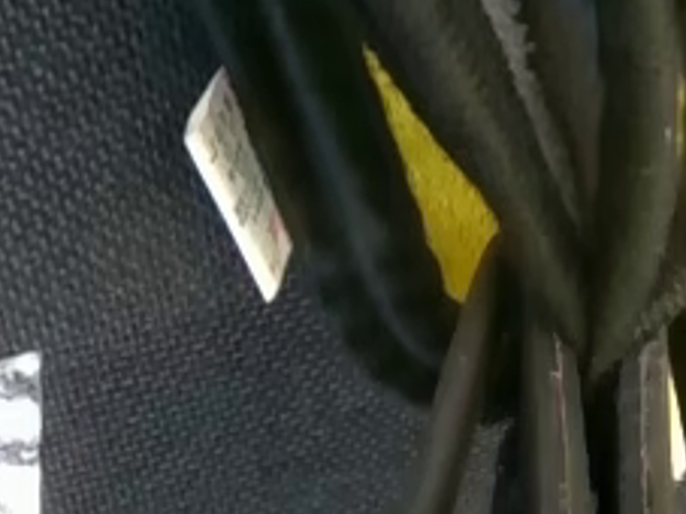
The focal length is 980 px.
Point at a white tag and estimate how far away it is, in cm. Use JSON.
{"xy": [234, 182], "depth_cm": 12.0}
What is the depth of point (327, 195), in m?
0.125
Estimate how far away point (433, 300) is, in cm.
13.3
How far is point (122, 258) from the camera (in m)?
0.117
